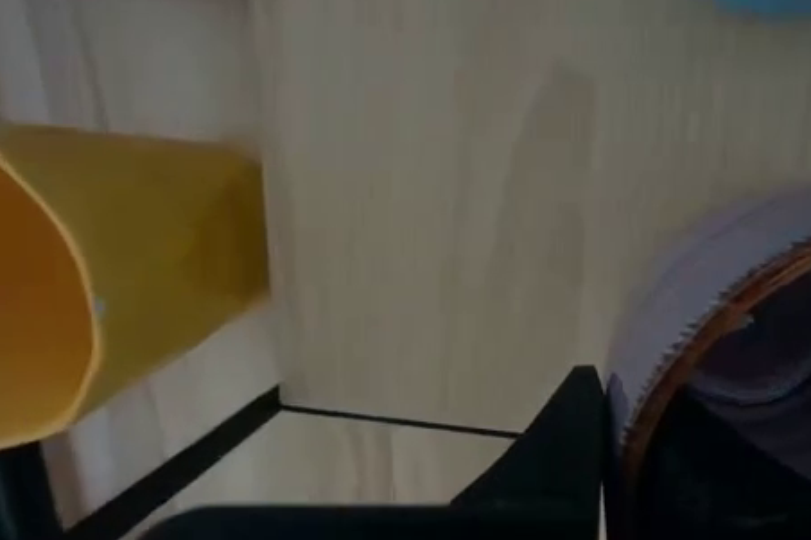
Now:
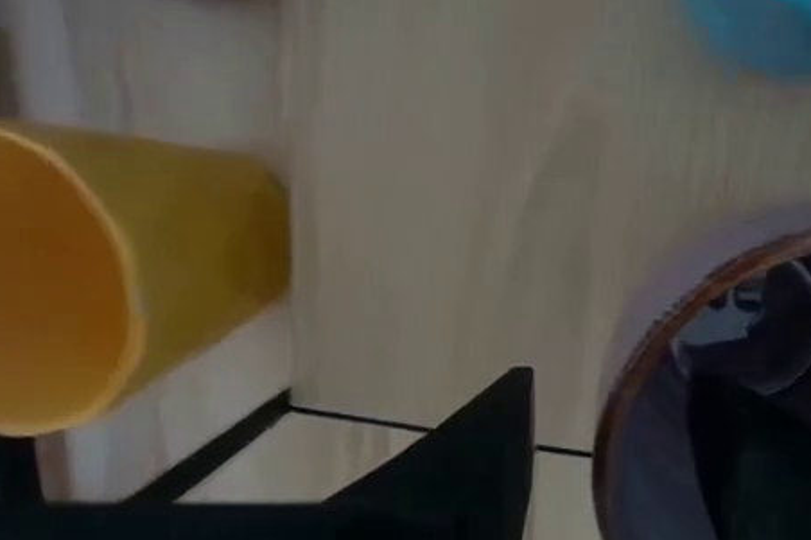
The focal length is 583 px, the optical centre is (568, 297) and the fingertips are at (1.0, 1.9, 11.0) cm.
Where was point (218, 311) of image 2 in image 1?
[190, 312]
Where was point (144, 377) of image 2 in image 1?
[113, 383]
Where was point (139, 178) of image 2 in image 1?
[93, 175]
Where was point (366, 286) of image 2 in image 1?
[346, 279]
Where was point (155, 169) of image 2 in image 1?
[113, 164]
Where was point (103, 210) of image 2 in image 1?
[52, 215]
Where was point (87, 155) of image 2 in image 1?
[37, 155]
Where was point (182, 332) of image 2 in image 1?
[149, 337]
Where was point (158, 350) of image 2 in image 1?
[122, 355]
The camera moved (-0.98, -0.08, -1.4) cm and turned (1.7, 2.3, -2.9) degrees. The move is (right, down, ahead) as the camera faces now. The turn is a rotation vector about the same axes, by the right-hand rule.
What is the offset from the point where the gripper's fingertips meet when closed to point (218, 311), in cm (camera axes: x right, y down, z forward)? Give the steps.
Match in image 1: (190, 312)
Lens distortion: small
Without the rotation = (190, 312) rotated by (-1.7, -2.3, 2.9) degrees = (155, 310)
Shift in x = 155 - 218 = -63 px
Pixels from centre = 155 - 568 = -413 px
Depth = (focal length · move right - pixels from centre · move ahead) / shift = (583 · (-0.98) - (-413) · (-1.4)) / (-63) = (-571.34 - 578.2) / (-63) = -1149.54 / (-63) = 18.2 cm
Right of the camera = (x - centre x) · depth / focal length = (218 - 568) · 18.2 / 583 = -10.9 cm
Down from the camera = (y - centre y) · depth / focal length = (311 - 297) · 18.2 / 583 = 0.4 cm
Offset = (right, down, depth) - fingertips = (-10.9, 0.4, 18.2) - (1.0, 1.9, 11.0) = (-11.9, -1.5, 7.2) cm
Is that point where the fingertips would close? no
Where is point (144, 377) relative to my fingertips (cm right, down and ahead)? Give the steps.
Match in image 1: (113, 383)
Lens distortion: small
Without the rotation = (113, 383) rotated by (-1.7, -2.3, 2.9) degrees = (68, 379)
Shift in x = 68 - 144 = -76 px
Pixels from centre = 68 - 568 = -500 px
Depth = (focal length · move right - pixels from centre · move ahead) / shift = (583 · (-0.98) - (-500) · (-1.4)) / (-76) = (-571.34 - 700) / (-76) = -1271.34 / (-76) = 16.7 cm
Right of the camera ≈ -12.3 cm
Down from the camera ≈ 2.3 cm
Offset = (right, down, depth) - fingertips = (-12.3, 2.3, 16.7) - (1.0, 1.9, 11.0) = (-13.3, 0.4, 5.7) cm
Is that point where the fingertips would close? no
